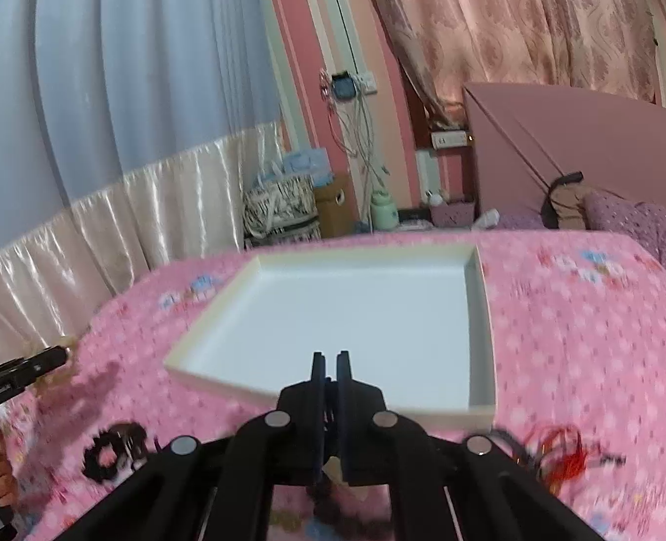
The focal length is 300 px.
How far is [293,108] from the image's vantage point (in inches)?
46.23

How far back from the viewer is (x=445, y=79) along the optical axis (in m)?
0.96

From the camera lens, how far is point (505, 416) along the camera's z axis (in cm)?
19.4

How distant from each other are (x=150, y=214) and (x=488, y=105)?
115.8 centimetres

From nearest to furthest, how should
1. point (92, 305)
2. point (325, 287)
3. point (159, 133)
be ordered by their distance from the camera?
point (325, 287) → point (92, 305) → point (159, 133)

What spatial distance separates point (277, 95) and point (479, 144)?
84.5 centimetres

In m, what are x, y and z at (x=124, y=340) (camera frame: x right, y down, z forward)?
(-0.325, 0.107, 0.386)

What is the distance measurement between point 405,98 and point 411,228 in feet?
1.75

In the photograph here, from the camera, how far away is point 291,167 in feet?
3.99

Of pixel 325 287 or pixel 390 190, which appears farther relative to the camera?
pixel 390 190

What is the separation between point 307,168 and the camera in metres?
1.21

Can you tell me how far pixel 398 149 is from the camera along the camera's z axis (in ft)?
3.83

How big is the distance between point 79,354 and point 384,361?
0.51m

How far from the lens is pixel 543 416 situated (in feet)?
0.59

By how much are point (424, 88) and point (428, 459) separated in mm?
1211

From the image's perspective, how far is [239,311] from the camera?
405 mm

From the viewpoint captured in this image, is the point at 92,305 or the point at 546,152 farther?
the point at 546,152

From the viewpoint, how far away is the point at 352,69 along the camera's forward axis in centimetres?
102.8

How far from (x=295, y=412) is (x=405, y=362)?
0.21 meters

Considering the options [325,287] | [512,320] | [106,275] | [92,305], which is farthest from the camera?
[106,275]

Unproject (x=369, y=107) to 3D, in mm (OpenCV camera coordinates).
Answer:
(147, -659, 1101)

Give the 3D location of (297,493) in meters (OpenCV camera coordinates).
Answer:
(-0.025, 0.164, 0.180)

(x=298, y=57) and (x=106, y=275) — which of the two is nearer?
(x=106, y=275)
